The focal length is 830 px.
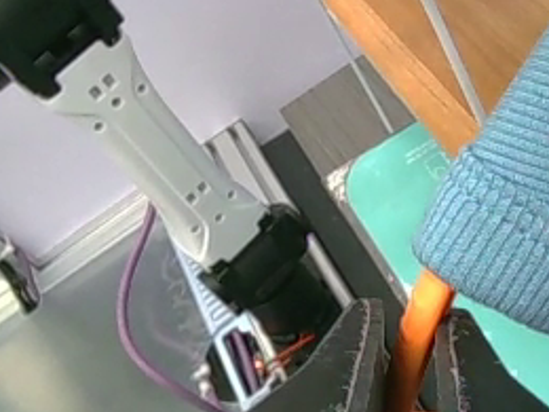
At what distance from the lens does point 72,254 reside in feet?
3.208

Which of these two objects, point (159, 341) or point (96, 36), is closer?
point (96, 36)

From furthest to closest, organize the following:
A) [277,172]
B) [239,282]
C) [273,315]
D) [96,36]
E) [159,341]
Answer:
[277,172] > [159,341] > [273,315] > [239,282] > [96,36]

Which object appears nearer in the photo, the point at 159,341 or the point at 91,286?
the point at 159,341

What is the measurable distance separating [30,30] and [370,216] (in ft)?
0.971

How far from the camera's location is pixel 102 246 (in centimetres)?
96.4

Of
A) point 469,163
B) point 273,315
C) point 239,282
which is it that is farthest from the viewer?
point 273,315

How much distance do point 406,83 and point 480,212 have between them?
37.6 cm

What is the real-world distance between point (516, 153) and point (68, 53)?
1.341 feet

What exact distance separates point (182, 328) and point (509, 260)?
0.726 meters

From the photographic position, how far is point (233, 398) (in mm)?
737

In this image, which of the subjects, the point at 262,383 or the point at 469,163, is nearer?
the point at 469,163

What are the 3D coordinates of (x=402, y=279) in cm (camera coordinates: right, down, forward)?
(10.0, 5.8, 64.0)

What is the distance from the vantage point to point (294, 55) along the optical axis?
0.969 meters

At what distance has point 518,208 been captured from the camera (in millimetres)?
114

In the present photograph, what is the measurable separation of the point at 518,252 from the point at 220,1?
2.700ft

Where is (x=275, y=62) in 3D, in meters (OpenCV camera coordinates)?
(0.004, -0.164, 0.964)

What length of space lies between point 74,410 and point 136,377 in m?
0.066

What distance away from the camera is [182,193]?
0.578 meters

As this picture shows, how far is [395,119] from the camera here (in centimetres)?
86.0

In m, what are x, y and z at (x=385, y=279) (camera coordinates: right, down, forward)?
(0.099, 0.066, 0.729)

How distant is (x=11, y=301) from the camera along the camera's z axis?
96.2 centimetres

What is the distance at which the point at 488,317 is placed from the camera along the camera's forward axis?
1.980ft
